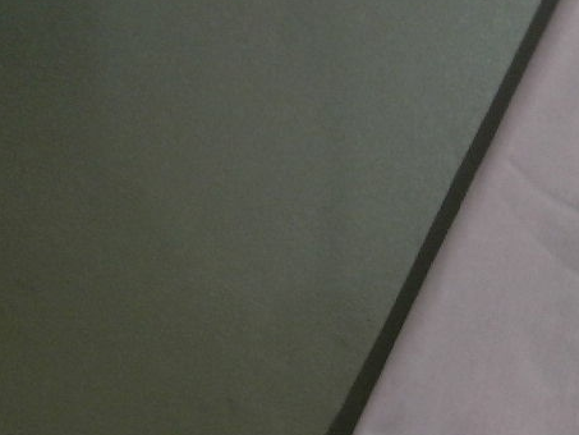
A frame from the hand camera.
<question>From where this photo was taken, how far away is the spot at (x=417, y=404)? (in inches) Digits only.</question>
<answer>6.7</answer>
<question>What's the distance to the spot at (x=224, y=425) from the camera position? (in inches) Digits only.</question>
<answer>6.4</answer>
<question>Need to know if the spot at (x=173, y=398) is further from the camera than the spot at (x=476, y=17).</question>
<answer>no</answer>
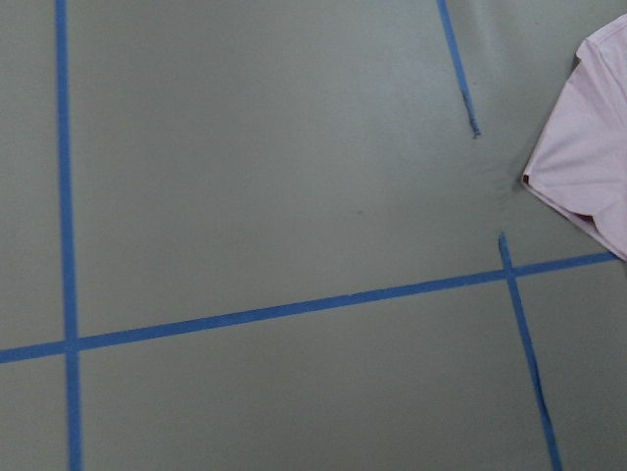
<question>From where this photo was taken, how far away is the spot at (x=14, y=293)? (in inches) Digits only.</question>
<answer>14.5</answer>
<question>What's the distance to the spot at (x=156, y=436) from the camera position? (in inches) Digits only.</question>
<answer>14.3</answer>
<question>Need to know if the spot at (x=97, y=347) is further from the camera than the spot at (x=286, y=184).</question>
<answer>no</answer>
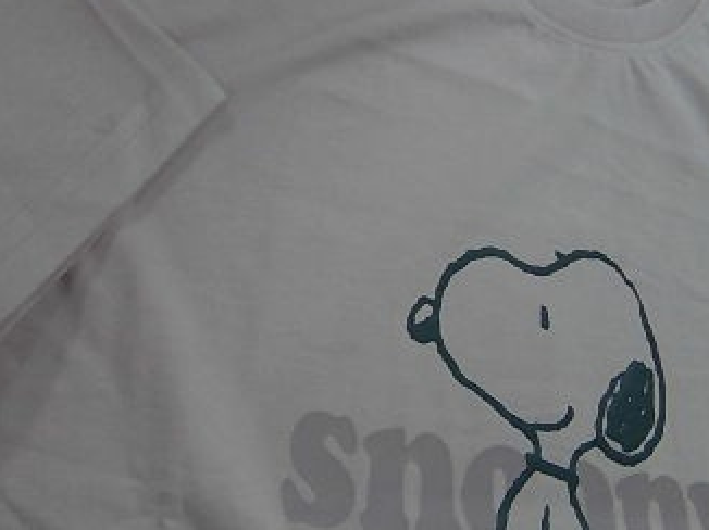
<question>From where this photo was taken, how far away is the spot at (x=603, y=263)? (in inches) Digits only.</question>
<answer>15.9</answer>
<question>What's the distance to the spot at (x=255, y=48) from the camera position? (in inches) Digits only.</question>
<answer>13.1</answer>
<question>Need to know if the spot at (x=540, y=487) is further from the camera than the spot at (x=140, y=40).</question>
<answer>yes</answer>
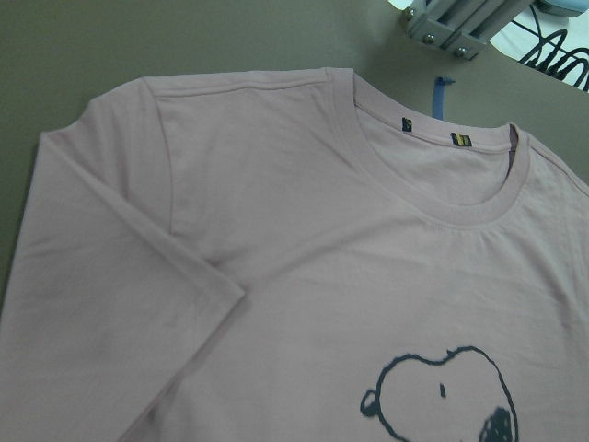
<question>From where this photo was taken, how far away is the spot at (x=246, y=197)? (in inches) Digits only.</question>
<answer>10.5</answer>
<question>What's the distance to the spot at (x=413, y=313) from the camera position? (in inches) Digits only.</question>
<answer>11.2</answer>
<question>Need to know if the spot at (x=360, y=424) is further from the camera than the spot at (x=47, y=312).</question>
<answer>yes</answer>
